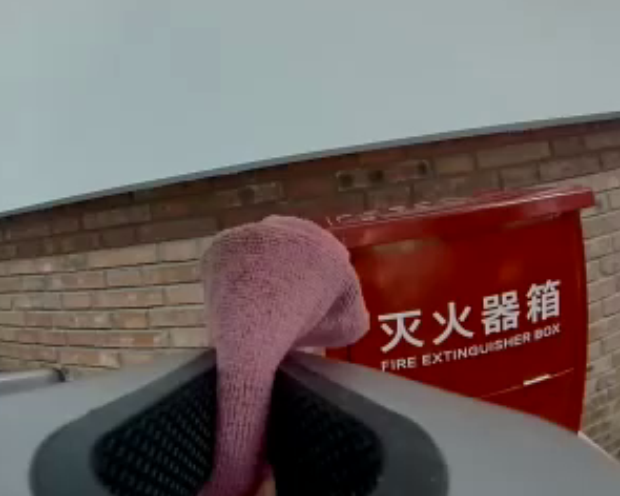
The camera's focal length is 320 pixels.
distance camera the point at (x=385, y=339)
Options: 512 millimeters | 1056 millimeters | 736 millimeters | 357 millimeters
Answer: 357 millimeters
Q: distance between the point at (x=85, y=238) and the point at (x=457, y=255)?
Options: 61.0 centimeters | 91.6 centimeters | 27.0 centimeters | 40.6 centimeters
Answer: 91.6 centimeters
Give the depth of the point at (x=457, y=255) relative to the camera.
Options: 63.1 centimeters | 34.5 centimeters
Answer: 34.5 centimeters
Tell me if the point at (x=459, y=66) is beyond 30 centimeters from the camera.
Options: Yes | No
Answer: Yes
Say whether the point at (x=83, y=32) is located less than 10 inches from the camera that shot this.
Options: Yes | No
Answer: No
